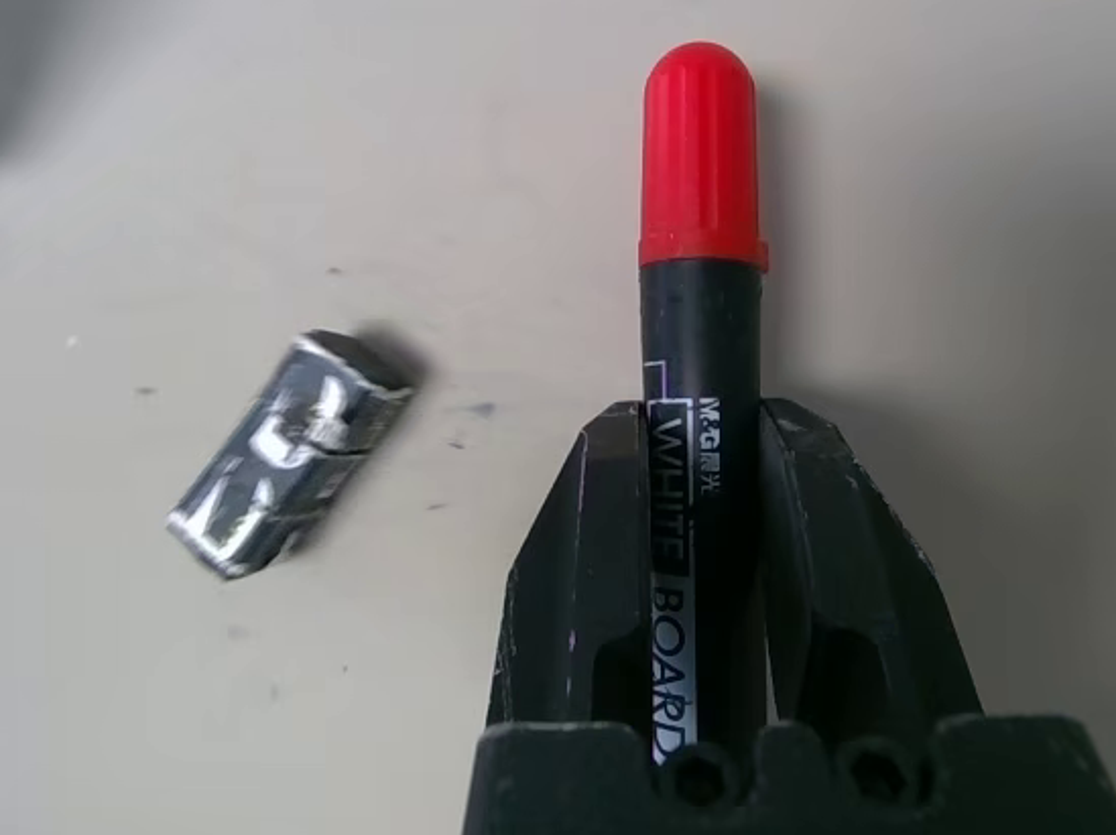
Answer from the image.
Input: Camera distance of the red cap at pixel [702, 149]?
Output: 11.6 centimetres.
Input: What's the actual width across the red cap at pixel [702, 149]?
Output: 1.7 centimetres.
